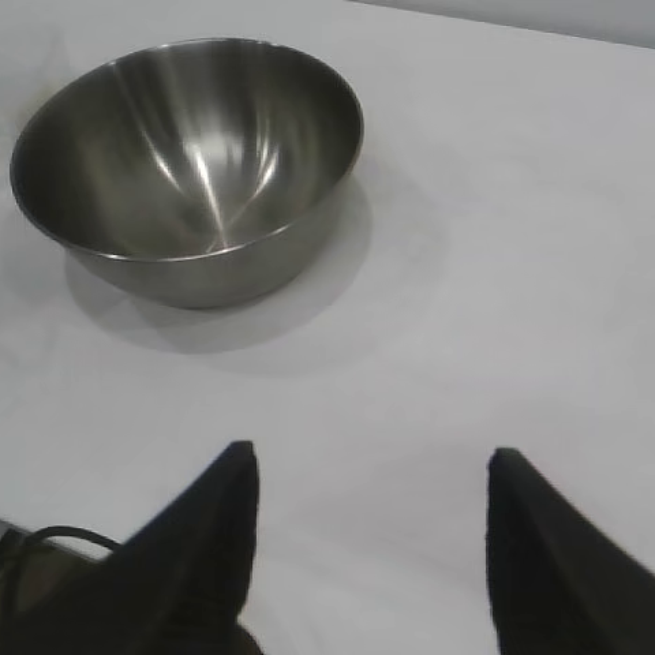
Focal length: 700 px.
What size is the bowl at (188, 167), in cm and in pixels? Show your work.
Actual size: about 15.2 cm
Opposite edges: (32, 116), (340, 210)
Size in pixels = sqrt((340 - 32)^2 + (210 - 116)^2) = 322 px
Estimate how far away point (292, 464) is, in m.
0.280
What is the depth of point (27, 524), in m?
0.266
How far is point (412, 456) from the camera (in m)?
0.282
